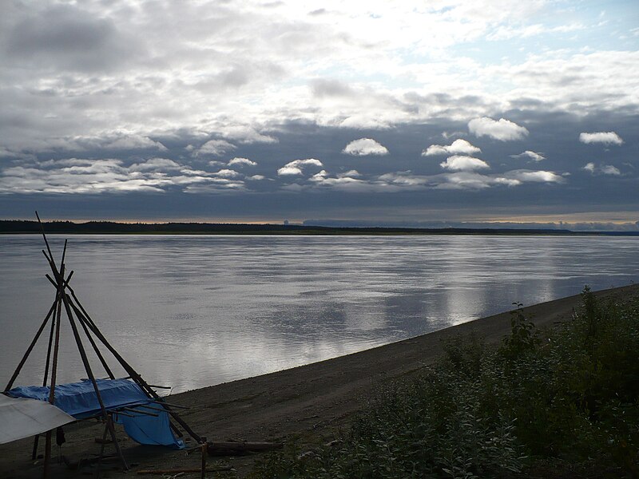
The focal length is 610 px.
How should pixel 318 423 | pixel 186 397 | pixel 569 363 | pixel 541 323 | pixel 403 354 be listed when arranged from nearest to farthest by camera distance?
pixel 569 363 < pixel 318 423 < pixel 186 397 < pixel 403 354 < pixel 541 323

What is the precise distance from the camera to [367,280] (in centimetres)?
5491

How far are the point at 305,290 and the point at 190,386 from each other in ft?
88.3

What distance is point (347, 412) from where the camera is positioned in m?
14.0

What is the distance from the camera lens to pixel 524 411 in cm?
921

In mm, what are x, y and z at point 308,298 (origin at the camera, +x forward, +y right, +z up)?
(41625, -739, -4023)

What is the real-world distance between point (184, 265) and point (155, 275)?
15.5 meters

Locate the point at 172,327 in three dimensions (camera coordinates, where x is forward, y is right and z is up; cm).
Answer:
(3055, -741, -444)

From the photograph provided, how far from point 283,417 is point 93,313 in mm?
25268

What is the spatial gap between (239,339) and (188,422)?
41.0ft

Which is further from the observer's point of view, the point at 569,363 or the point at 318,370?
the point at 318,370

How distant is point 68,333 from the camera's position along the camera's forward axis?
2884 cm

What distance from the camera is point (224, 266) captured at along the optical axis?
76.9 m

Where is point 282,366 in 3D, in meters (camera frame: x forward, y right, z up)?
(21.77, -1.33, -4.56)

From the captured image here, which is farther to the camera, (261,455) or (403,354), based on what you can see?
(403,354)

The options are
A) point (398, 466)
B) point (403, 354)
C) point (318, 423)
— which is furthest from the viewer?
point (403, 354)

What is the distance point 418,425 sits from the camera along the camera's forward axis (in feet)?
27.4

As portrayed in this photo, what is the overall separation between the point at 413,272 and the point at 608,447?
5822 cm

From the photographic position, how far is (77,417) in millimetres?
11648

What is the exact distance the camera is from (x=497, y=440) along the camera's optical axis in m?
7.18

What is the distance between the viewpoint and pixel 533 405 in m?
9.33

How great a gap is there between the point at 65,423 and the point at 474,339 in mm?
9651

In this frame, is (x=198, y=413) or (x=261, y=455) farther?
(x=198, y=413)
